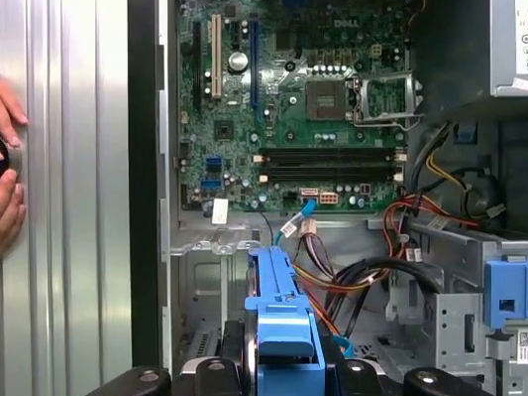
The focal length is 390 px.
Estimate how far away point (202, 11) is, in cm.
42.2
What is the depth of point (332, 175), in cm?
41.9
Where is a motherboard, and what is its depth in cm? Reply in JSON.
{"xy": [296, 83], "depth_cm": 42.4}
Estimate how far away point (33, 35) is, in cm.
44.4
